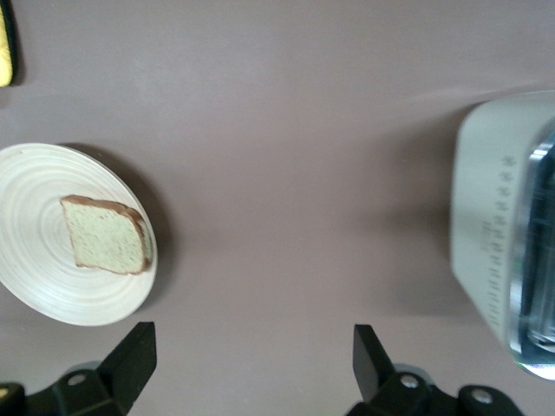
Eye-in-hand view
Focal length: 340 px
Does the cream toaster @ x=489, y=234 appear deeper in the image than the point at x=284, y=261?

no

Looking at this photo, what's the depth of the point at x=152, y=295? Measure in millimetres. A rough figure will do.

555 mm

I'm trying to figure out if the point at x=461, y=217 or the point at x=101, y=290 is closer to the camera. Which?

the point at x=461, y=217

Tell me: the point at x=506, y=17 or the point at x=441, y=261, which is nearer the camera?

the point at x=506, y=17

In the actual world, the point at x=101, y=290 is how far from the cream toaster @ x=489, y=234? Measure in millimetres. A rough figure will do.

550 mm

